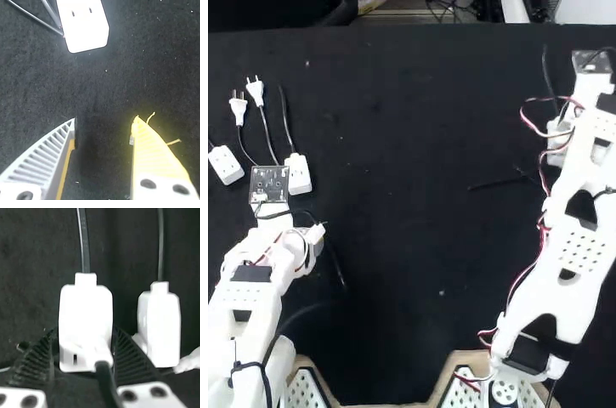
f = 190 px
Given the point at (x=133, y=323) and the point at (x=163, y=325), return the one closer to the camera.
The point at (x=163, y=325) is the nearer one.
More than 300 millimetres between the camera and the point at (x=171, y=279)? Answer yes or no.
no
Give me the depth of the point at (x=113, y=295). Give it in millimetres. No need to be exact.
Around 143 millimetres.
Report the depth value at the point at (x=0, y=259). Give it in millimetres. No need to be exact.
Looks like 127 millimetres.
Tell me how far into the scene the point at (x=184, y=345) sits, measured from the camera. Give it in millimetres. No need to be exact.
Around 158 millimetres.
